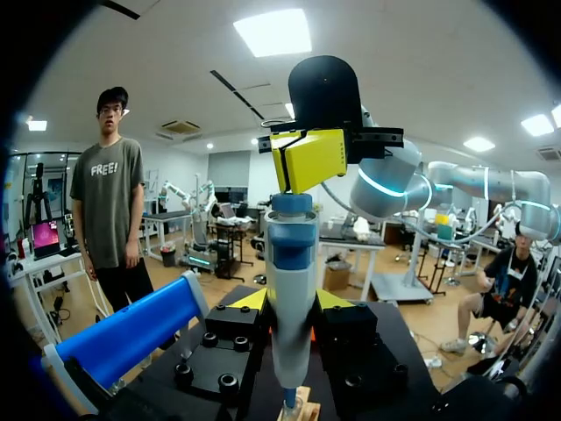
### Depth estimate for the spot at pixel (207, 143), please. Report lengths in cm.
450.7 cm.

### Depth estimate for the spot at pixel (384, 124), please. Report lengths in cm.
282.7 cm.

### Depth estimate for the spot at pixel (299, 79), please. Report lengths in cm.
14.2 cm.

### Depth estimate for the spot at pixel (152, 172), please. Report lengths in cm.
376.1 cm.

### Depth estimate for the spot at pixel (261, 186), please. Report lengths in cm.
557.4 cm.

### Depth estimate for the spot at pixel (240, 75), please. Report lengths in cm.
171.1 cm.

